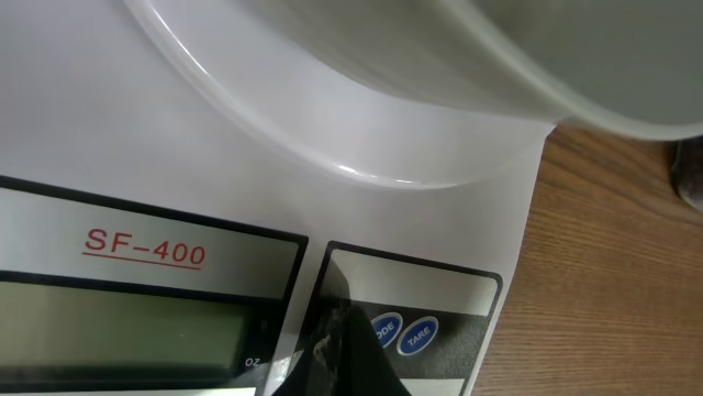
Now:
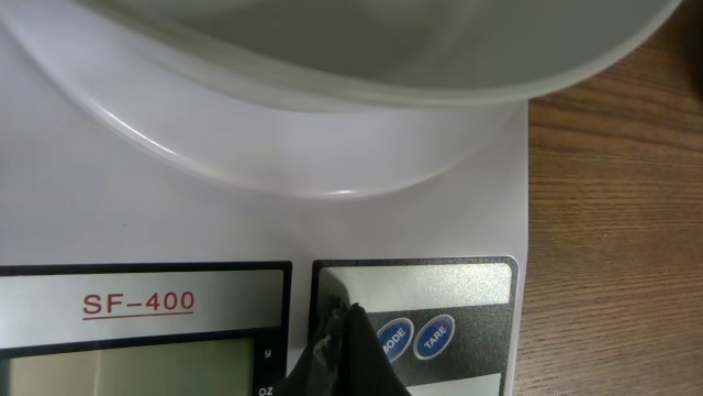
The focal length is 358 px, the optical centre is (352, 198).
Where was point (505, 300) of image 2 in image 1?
[485, 313]
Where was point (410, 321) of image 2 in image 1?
[400, 317]
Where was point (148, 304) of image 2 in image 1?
[156, 251]
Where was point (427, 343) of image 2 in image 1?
[411, 341]
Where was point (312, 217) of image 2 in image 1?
[337, 197]
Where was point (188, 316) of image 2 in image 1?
[194, 272]
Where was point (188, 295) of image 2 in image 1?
[199, 250]
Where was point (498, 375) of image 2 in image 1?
[461, 381]
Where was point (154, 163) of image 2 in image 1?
[195, 104]
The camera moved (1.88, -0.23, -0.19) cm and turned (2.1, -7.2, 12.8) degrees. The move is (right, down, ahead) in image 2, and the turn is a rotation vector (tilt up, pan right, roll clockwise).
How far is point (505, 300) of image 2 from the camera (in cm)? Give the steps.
Same point in image 1: (485, 313)
Lens distortion: small
Without the rotation = (485, 313) rotated by (-2.1, 7.2, -12.8) degrees = (567, 295)
Disparity in x = 567 - 505 = 62 px
Pixels from centre = 567 - 352 = 215 px
Depth = (focal length * move right - pixels from centre * move ahead) / disparity = (358 * 1.88 - 215 * (-0.19)) / 62 = (673.04 - (-40.85)) / 62 = 713.89 / 62 = 11.5 cm
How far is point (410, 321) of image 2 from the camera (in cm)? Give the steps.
Same point in image 1: (400, 317)
Lens distortion: small
Without the rotation = (400, 317) rotated by (-2.1, 7.2, -12.8) degrees = (475, 316)
Disparity in x = 475 - 410 = 65 px
Pixels from centre = 475 - 352 = 123 px
Depth = (focal length * move right - pixels from centre * move ahead) / disparity = (358 * 1.88 - 123 * (-0.19)) / 65 = (673.04 - (-23.37)) / 65 = 696.41 / 65 = 10.7 cm
